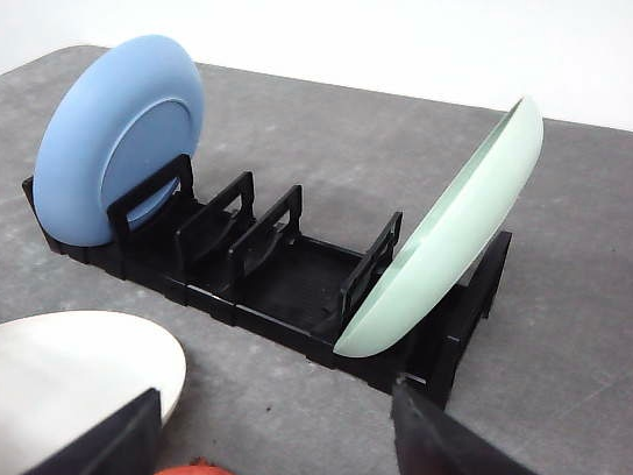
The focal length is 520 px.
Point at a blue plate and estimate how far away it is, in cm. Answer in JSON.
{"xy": [129, 115], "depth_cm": 39.4}
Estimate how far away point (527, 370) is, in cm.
38.1
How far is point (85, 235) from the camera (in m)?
0.451
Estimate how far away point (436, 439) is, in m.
0.097
